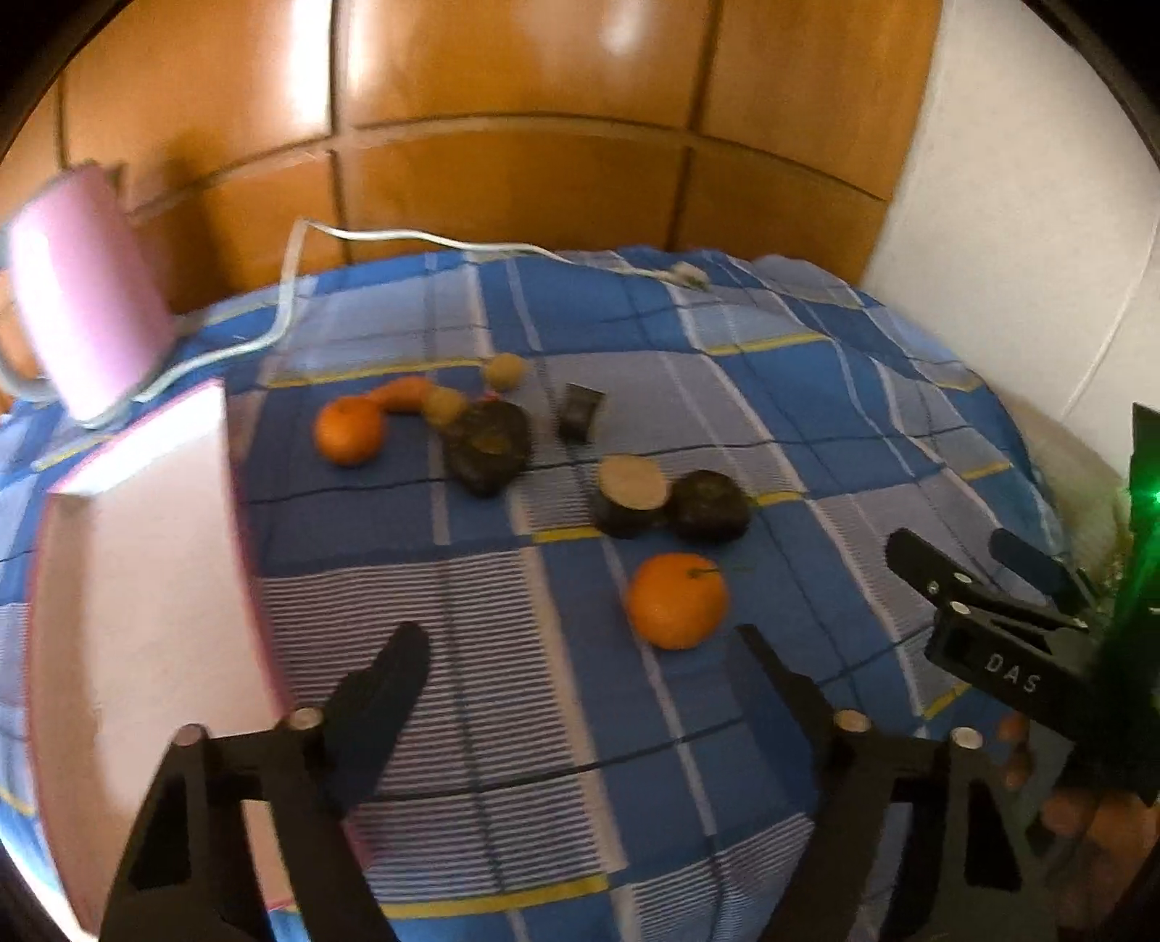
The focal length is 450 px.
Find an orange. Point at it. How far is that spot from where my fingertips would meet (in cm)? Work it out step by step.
Where the fingertips would meet: at (575, 620), depth ≈ 13.1 cm
Orange: at (678, 596), depth ≈ 16.4 cm
Forward = object depth − fingertip depth = 16.4 − 13.1 = 3.3 cm
Right of the fingertips ≈ 3.9 cm
Down from the fingertips ≈ 0.0 cm
Distance = √(forward² + right² + down²) = √(3.3² + 3.9² + 0.0²) = 5.1 cm
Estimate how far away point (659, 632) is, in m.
0.168
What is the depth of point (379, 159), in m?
0.317
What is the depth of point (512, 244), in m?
0.396
